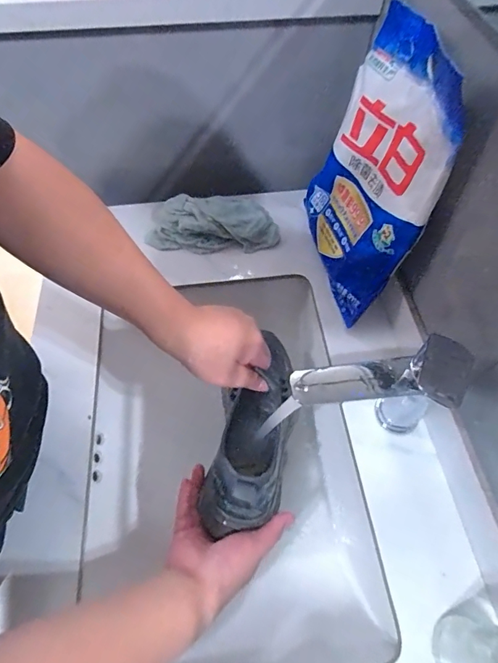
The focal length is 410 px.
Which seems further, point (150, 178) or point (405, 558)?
point (150, 178)

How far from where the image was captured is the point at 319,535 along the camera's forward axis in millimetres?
551

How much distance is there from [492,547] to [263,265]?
42.0 centimetres

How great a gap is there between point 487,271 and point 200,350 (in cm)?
29.1

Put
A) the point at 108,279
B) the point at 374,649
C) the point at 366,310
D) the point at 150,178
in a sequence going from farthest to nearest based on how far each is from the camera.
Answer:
1. the point at 150,178
2. the point at 366,310
3. the point at 374,649
4. the point at 108,279

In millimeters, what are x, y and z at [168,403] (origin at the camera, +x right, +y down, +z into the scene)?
(-141, 119, 726)

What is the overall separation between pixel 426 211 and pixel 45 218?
360mm

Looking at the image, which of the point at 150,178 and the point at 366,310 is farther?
the point at 150,178

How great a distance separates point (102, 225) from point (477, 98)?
328 mm

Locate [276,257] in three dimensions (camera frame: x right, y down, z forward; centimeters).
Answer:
(4.1, -11.6, 60.7)

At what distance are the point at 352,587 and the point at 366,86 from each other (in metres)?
0.58

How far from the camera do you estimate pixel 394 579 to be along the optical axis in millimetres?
433

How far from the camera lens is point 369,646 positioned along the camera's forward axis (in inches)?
17.16

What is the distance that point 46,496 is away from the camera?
0.46 metres

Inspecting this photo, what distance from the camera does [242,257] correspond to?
2.006 feet

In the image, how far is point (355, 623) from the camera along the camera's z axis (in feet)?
1.51

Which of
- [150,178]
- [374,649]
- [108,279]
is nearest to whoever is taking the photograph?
[108,279]

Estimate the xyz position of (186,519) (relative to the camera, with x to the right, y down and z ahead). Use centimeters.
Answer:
(-6.8, 19.9, 46.4)

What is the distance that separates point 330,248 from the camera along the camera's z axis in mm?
558

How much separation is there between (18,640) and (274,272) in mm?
466

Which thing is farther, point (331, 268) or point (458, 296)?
point (331, 268)

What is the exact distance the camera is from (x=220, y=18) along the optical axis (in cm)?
43.6

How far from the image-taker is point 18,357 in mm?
405
